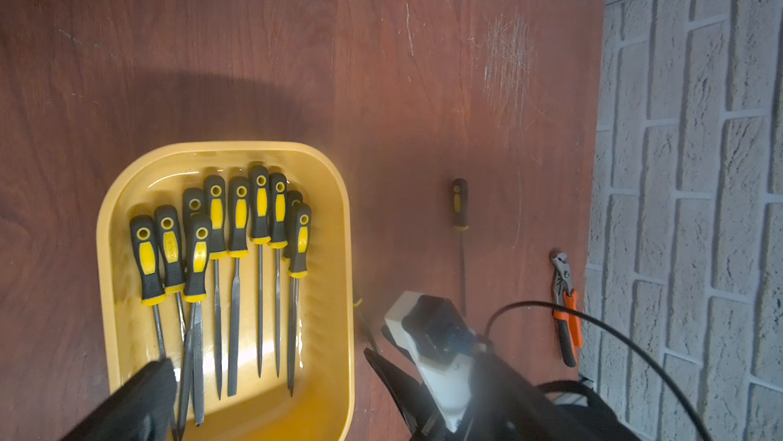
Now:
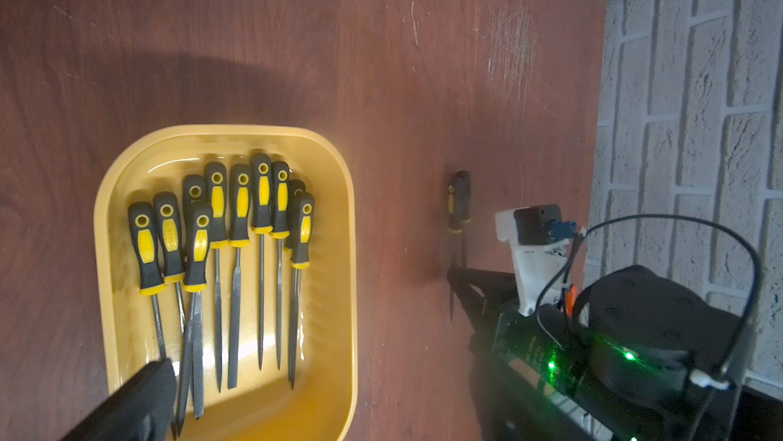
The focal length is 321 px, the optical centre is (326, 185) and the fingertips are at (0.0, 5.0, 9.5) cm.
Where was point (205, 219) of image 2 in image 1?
[204, 231]
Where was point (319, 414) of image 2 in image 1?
[318, 421]
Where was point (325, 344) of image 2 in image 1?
[323, 352]
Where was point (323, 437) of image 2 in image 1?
out of view
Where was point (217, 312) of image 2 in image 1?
[217, 321]
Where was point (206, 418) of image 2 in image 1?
[207, 425]
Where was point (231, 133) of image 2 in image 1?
[230, 149]
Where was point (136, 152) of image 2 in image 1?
[139, 169]
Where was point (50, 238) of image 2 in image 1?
[55, 251]
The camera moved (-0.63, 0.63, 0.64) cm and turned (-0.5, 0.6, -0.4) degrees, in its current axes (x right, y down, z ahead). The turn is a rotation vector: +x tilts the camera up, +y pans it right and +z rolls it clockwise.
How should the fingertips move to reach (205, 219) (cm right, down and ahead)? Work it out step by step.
Same point in image 1: (204, 231)
Lens distortion: small
With the camera's turn undone = (204, 231) rotated by (0.5, -0.6, 0.4) degrees = (200, 227)
Disparity in y = 227 − 219 = 8 px, too small to triangulate
Depth ≈ 23.0 cm
Right of the camera = (x − centre x) × depth ÷ focal length = (205 − 326) × 23.0 ÷ 321 = -8.7 cm
Down from the camera = (y − centre y) × depth ÷ focal length = (219 − 185) × 23.0 ÷ 321 = 2.4 cm
Offset = (right, down, depth) − fingertips = (-8.7, 2.4, 23.0) − (0.0, 5.0, 9.5) = (-8.7, -2.6, 13.5) cm
Between the fingers? no
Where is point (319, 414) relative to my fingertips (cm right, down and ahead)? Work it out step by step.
Same point in image 1: (318, 421)
Lens distortion: small
With the camera's turn undone = (318, 421) rotated by (0.5, -0.6, 0.4) degrees = (313, 417)
Disparity in x = 313 − 319 = -6 px, too small to triangulate
Depth ≈ 27.1 cm
Right of the camera ≈ -0.6 cm
Down from the camera ≈ 18.2 cm
Offset = (right, down, depth) − fingertips = (-0.6, 18.2, 27.1) − (0.0, 5.0, 9.5) = (-0.6, 13.2, 17.6) cm
Between the fingers? no
